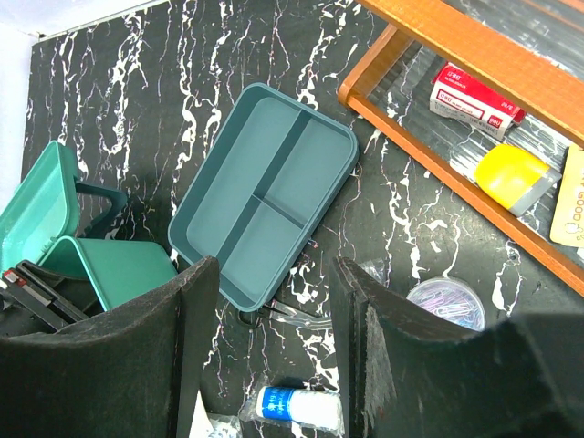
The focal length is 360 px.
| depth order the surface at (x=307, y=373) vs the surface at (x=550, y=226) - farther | The surface at (x=307, y=373). |
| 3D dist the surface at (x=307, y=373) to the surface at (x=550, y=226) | 26.2 cm. |
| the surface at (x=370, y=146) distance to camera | 36.0 cm. |
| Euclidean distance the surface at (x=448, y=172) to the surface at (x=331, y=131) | 13.0 cm. |
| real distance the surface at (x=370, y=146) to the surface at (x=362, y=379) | 30.4 cm. |
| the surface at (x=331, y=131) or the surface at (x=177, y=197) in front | The surface at (x=331, y=131). |
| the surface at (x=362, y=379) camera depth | 8.5 cm. |
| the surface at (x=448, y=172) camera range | 30.0 cm. |
